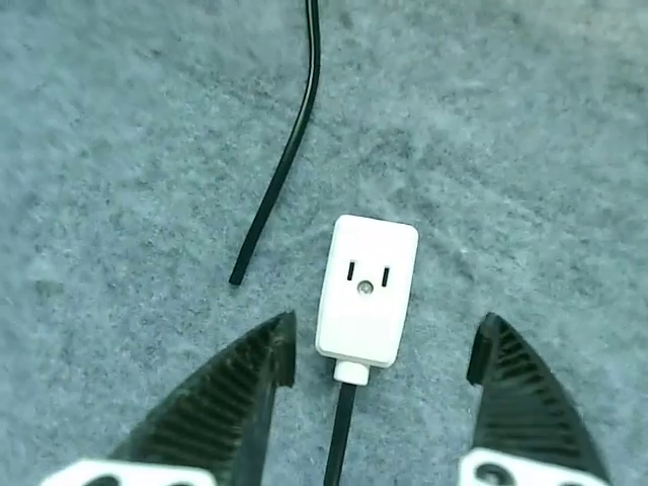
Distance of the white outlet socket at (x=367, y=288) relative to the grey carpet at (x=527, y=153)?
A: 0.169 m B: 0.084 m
B

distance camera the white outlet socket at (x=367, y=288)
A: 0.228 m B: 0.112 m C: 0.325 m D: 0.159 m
D

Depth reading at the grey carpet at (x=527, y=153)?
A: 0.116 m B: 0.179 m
B

